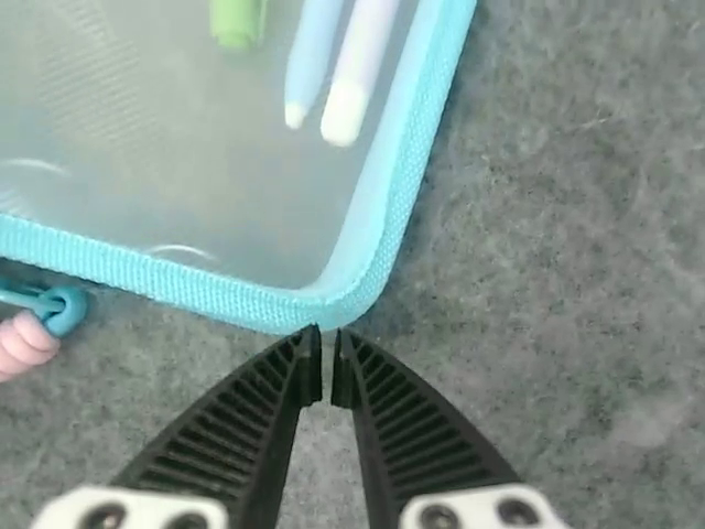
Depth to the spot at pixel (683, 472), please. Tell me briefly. Somewhere near 166 millimeters.
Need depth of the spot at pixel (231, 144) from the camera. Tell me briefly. About 148 millimeters.
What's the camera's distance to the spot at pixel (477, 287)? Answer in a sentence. That's 157 millimeters.
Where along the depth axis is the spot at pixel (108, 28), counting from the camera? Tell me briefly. Looks like 143 millimeters.
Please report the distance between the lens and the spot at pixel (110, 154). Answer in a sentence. That's 144 millimeters.
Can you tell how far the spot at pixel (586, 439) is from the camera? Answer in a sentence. The spot at pixel (586, 439) sits about 162 millimeters away.
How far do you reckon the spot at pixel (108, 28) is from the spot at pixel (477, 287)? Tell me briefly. Looks like 133 millimeters.
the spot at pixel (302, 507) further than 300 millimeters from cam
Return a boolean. False
